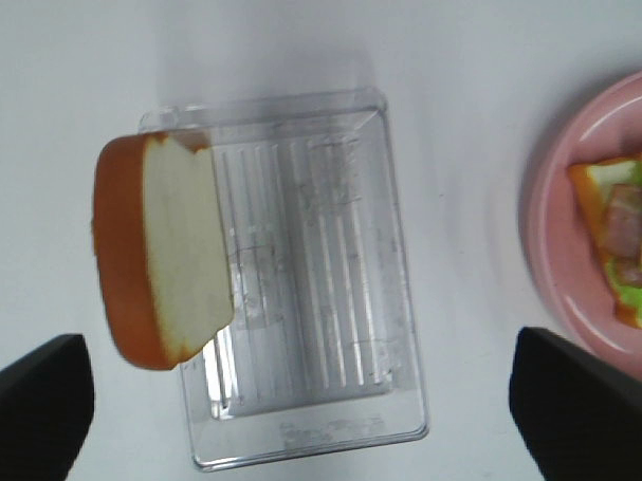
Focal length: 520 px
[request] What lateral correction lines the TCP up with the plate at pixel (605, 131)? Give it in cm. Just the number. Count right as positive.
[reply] 19.7
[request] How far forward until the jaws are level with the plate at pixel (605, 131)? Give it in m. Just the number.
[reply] 0.232
